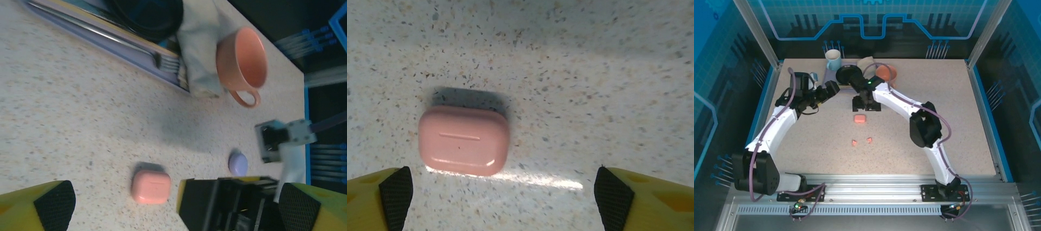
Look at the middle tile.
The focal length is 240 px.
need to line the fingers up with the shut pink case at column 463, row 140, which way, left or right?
Easy: left.

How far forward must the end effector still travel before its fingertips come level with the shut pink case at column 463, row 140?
Approx. 51 millimetres.

